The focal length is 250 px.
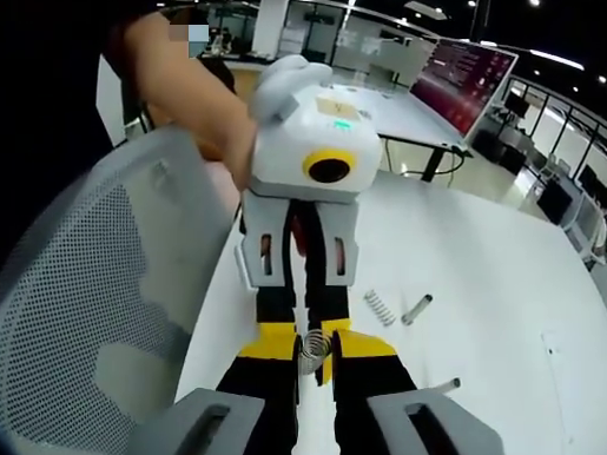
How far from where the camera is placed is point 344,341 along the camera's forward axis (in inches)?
3.85

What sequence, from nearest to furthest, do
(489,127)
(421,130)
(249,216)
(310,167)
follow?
1. (310,167)
2. (249,216)
3. (421,130)
4. (489,127)

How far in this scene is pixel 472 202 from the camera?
0.584 m

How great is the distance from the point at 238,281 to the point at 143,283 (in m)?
0.119

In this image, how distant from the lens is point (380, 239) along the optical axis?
0.399 meters

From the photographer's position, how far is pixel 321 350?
0.144 meters

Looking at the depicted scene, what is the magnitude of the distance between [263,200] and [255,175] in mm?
22

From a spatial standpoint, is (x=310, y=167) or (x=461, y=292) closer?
(x=310, y=167)

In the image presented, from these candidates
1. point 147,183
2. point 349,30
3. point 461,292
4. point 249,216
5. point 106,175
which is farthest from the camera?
point 349,30

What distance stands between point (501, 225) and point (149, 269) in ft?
2.524

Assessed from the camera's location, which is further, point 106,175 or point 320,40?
point 320,40

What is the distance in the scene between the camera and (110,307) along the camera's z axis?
172mm

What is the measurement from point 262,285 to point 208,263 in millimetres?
195

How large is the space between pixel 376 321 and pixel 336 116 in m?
0.252

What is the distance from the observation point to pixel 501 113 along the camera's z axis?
3368 mm

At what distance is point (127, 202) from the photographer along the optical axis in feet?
0.662

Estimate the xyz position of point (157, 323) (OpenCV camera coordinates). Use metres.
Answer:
(-0.158, 0.104, 0.223)

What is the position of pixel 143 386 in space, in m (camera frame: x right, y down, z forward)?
(-0.170, 0.167, 0.183)

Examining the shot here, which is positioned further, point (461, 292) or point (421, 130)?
point (421, 130)

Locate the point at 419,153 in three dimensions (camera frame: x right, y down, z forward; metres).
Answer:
(1.504, -0.962, 2.923)

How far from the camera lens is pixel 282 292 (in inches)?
5.92

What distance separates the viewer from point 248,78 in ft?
5.616

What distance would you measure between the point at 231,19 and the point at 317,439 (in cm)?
611.4
